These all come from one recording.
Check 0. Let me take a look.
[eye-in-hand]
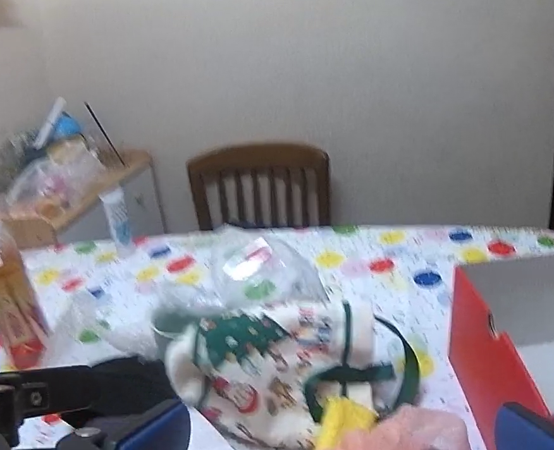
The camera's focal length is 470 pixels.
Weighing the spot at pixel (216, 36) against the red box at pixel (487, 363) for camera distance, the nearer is the red box at pixel (487, 363).
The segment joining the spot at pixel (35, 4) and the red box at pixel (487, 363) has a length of 1.6 m.
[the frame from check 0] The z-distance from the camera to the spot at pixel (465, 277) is 0.4 m.
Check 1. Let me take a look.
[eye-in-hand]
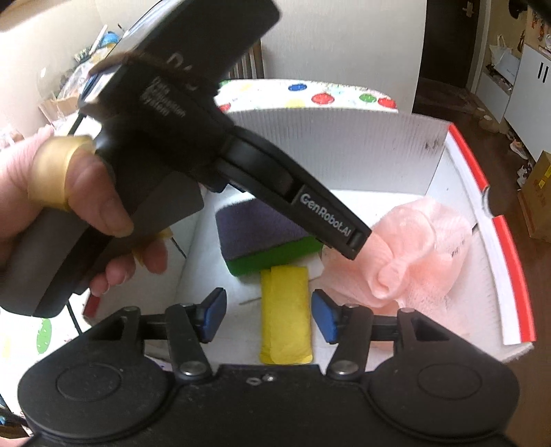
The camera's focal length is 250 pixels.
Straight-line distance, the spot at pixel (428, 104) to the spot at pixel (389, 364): 2.4 m.
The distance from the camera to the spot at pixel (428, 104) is 1.7 m.
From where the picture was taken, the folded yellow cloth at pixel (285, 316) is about 0.2 m away.
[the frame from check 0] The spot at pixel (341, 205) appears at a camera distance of 1.5 m.
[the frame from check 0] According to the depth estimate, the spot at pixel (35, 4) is 1.3 m from the camera.
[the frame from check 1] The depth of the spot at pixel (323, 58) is 1.0 m.
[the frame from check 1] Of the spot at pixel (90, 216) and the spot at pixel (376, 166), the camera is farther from the spot at pixel (376, 166).
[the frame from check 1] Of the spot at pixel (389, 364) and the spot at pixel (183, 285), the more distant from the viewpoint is the spot at pixel (183, 285).
